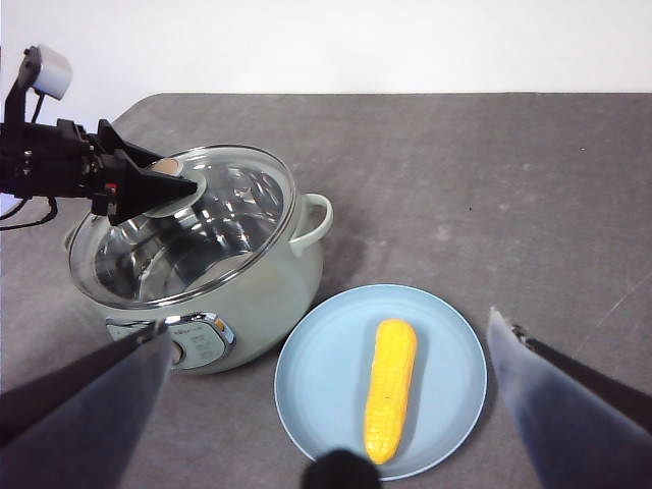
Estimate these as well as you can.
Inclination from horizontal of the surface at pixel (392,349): 6°
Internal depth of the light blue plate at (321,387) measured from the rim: 1.8 centimetres
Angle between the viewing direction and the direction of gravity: 46°
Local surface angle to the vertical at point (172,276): 44°
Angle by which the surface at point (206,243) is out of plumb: 42°
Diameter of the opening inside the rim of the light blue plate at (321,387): 18.4 centimetres
